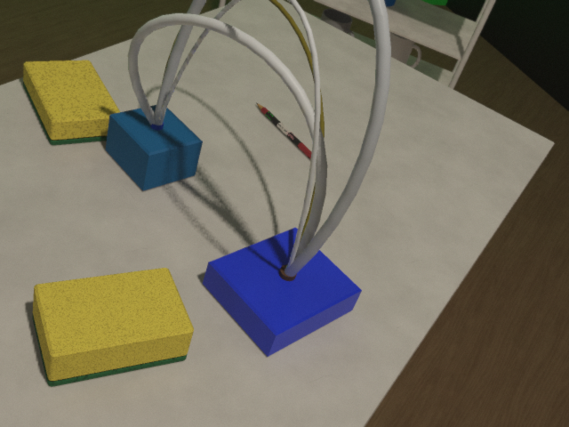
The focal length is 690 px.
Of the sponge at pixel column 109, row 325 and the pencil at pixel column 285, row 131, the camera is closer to the sponge.
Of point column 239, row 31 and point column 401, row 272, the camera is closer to point column 239, row 31.
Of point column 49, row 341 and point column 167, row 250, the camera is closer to point column 49, row 341.
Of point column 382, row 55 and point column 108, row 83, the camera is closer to point column 382, row 55.
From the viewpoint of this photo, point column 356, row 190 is 505 millimeters away.
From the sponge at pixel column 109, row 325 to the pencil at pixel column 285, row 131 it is 388 millimeters.
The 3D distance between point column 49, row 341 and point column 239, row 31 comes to 267 millimeters.
